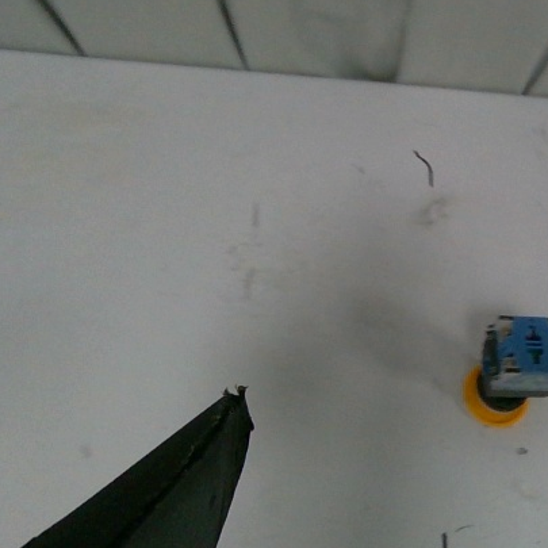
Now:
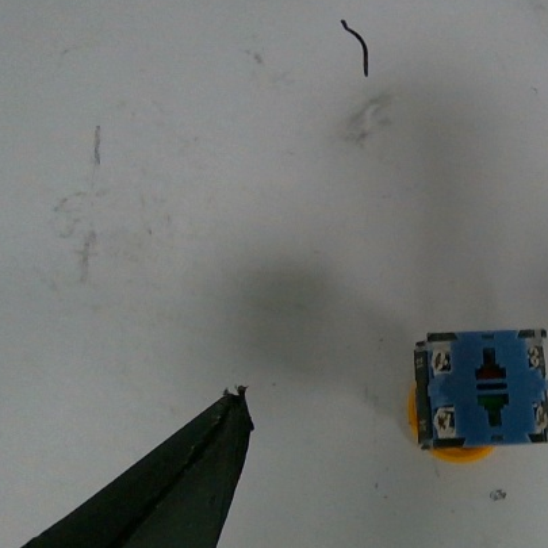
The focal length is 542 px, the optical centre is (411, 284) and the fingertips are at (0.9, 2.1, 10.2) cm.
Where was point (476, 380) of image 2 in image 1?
[526, 340]
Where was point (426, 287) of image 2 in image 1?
[473, 317]
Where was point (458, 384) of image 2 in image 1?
[516, 342]
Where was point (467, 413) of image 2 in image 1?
[522, 356]
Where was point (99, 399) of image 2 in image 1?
[257, 374]
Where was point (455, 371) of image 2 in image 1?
[514, 336]
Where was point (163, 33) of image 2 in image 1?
[298, 149]
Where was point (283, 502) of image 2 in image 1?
[380, 448]
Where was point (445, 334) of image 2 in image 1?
[507, 318]
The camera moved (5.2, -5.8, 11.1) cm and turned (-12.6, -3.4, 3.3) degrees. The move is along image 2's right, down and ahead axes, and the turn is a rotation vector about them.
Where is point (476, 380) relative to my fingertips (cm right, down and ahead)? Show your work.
Same point in image 1: (526, 340)
Lens distortion: small
With the camera's turn undone = (526, 340) rotated by (12.6, 3.4, -3.3) degrees = (560, 212)
Disparity in y = 212 - 380 = -168 px
Pixels from centre = 212 - 284 = -72 px
Depth = (focal length * move down - pixels from centre * move ahead) / disparity = (542 * (-5.8) - (-72) * 11.1) / (-168) = (-3143.6 - (-799.2)) / (-168) = -2344.4 / (-168) = 14.0 cm
Right of the camera = (x - centre x) * depth / focal length = (476 - 411) * 14.0 / 542 = 1.7 cm
Down from the camera = (y - centre y) * depth / focal length = (380 - 284) * 14.0 / 542 = 2.5 cm
From the fingertips = (right, down, depth) - fingertips = (1.7, 2.5, 14.0) - (0.9, 2.1, 10.2) = (0.8, 0.4, 3.8) cm
Between the fingers? no
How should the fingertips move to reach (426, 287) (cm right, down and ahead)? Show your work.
Same point in image 1: (473, 317)
Lens distortion: small
With the camera's turn undone = (473, 317) rotated by (12.6, 3.4, -3.3) degrees = (505, 192)
Disparity in y = 192 - 287 = -95 px
Pixels from centre = 192 - 284 = -92 px
Depth = (focal length * move down - pixels from centre * move ahead) / disparity = (542 * (-5.8) - (-92) * 11.1) / (-95) = (-3143.6 - (-1021.2)) / (-95) = -2122.4 / (-95) = 22.3 cm
Right of the camera = (x - centre x) * depth / focal length = (426 - 411) * 22.3 / 542 = 0.6 cm
Down from the camera = (y - centre y) * depth / focal length = (287 - 284) * 22.3 / 542 = 0.1 cm
From the fingertips = (right, down, depth) - fingertips = (0.6, 0.1, 22.3) - (0.9, 2.1, 10.2) = (-0.3, -2.0, 12.1) cm
Between the fingers? no
